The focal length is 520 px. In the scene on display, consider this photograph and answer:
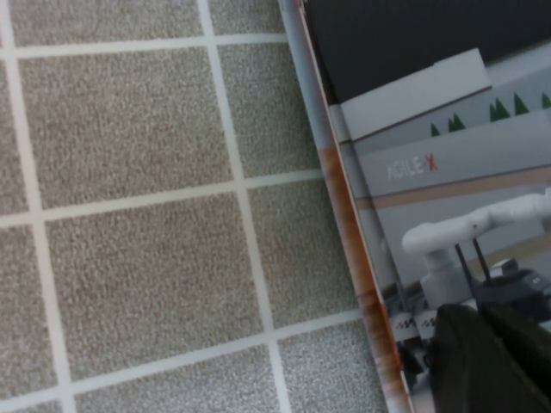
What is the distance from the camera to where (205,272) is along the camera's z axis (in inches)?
7.20

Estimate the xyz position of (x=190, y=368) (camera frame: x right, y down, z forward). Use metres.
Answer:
(-0.028, 0.053, 0.178)

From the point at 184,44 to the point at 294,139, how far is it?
0.178 ft

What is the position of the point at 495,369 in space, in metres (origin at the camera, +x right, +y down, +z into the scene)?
(0.035, 0.025, 0.083)

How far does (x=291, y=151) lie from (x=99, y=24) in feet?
0.27

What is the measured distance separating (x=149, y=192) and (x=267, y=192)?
1.69 inches

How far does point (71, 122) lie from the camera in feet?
0.59

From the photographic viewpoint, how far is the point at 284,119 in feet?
0.66

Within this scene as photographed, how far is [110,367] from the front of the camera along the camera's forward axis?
172 mm

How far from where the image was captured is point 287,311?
189 mm

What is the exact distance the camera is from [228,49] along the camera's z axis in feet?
0.66

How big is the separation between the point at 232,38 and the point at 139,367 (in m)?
0.13

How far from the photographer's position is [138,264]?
0.581 ft

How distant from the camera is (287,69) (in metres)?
0.21

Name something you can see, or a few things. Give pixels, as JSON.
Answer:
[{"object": "book", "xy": [447, 171]}]
